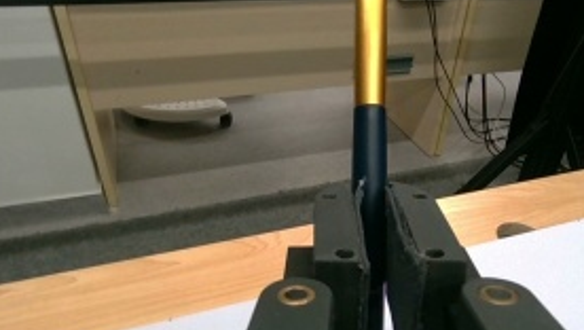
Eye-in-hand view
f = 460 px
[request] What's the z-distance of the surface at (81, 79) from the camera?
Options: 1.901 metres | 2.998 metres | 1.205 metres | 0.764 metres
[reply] 1.205 metres
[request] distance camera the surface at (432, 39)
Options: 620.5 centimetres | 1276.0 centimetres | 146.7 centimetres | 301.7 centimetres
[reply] 146.7 centimetres
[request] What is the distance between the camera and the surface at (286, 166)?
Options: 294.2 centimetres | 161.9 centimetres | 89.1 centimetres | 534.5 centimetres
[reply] 161.9 centimetres
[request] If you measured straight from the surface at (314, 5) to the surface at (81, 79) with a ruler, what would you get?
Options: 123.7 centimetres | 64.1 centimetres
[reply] 64.1 centimetres
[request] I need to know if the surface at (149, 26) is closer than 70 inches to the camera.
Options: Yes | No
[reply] Yes
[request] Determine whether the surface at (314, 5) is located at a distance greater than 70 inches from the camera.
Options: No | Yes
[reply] No
